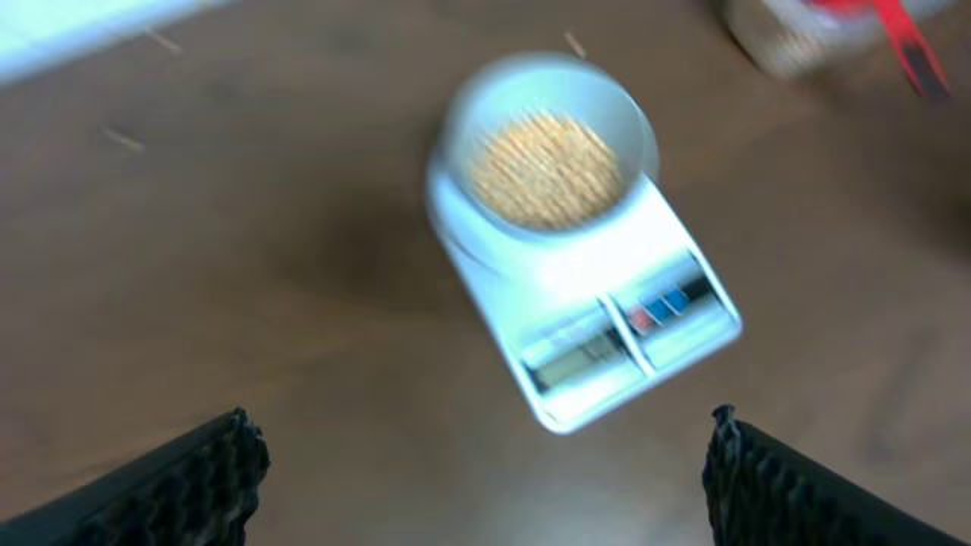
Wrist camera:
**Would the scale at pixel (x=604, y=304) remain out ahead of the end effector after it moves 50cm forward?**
No

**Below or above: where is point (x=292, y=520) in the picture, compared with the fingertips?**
Below

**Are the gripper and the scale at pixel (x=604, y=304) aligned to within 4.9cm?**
No

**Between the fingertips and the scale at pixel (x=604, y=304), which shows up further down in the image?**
The fingertips

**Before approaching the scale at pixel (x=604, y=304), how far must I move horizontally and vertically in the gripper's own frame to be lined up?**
7.6cm right; 8.9cm down

